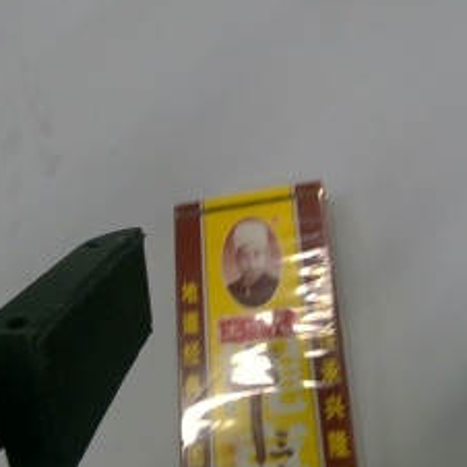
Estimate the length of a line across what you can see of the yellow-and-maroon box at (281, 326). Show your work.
Physical size ≈ 5.7 cm
Edge pixels: (177, 330), (339, 325)
Size in pixels = √((339 - 177)² + (330 - 325)²) = 162 px
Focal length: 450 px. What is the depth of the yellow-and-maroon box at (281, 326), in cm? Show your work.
Distance = focal length × physical size / size in pixels = 450 × 5.7 / 162 = 15.8 cm
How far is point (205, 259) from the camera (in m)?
0.166
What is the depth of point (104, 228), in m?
0.205
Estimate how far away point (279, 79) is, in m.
0.210
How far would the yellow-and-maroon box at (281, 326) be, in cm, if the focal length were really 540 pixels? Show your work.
Distance = focal length × physical size / size in pixels = 540 × 5.7 / 162 = 19.0 cm
